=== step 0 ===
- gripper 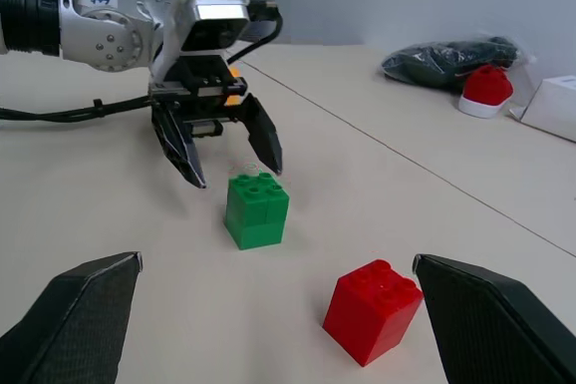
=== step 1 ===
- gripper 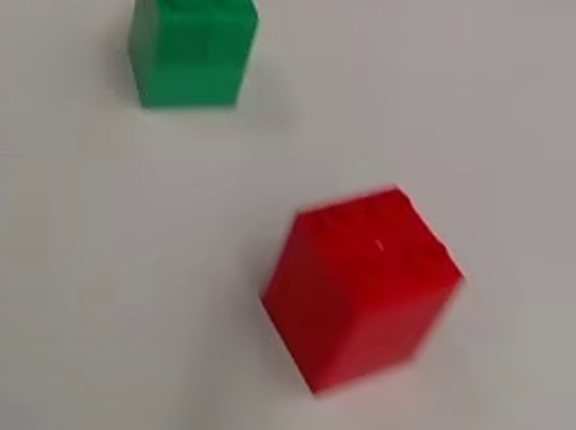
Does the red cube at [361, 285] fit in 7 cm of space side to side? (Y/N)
Y.

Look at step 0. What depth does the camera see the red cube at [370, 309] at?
17.9 cm.

